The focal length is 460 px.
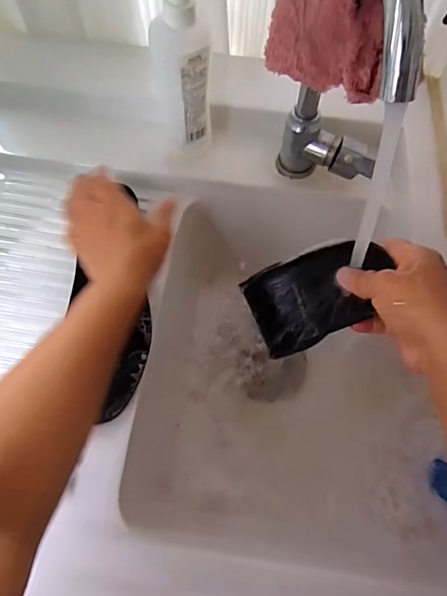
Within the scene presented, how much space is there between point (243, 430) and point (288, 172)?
33.9cm

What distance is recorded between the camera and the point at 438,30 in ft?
1.83

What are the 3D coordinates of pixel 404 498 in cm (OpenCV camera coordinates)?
(22.1, 24.1, 59.6)

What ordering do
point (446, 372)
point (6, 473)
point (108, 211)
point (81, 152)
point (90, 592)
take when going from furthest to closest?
point (81, 152) > point (90, 592) > point (108, 211) > point (446, 372) > point (6, 473)

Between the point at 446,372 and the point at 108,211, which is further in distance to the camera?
the point at 108,211

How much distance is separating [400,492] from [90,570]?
1.200 feet

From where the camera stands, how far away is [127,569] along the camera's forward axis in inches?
19.14

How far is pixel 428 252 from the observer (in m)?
0.37

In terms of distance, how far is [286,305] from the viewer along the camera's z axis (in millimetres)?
433

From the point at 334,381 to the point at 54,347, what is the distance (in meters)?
0.43

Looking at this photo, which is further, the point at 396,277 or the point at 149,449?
the point at 149,449

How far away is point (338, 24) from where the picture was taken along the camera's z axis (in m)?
0.32

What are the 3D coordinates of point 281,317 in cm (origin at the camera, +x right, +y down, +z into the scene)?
(5.4, 1.7, 43.6)

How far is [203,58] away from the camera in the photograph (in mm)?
455

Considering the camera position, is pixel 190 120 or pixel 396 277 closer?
pixel 396 277

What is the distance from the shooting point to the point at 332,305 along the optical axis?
407 mm

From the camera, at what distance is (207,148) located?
0.55 m

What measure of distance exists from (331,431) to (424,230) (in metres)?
0.29

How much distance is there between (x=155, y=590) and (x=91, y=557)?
0.239ft

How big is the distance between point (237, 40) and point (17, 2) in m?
0.31

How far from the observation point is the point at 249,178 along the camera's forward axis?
1.841 ft

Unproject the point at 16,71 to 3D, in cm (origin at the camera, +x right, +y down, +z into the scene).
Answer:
(-31.9, -35.0, 68.2)

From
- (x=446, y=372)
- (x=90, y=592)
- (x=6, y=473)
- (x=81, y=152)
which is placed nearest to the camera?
(x=6, y=473)
